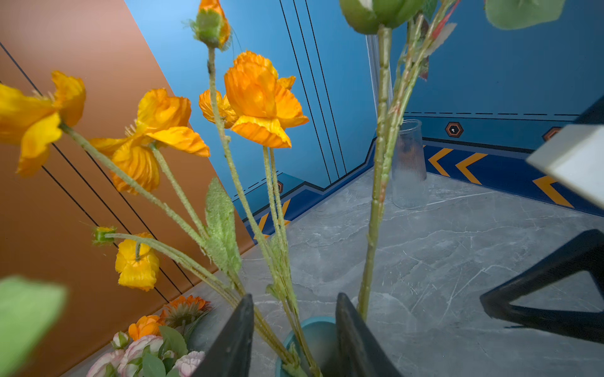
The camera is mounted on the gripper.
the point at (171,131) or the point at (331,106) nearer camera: The point at (171,131).
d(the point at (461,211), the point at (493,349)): 27.6 cm.
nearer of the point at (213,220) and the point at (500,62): The point at (213,220).
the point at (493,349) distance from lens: 29.1 cm.
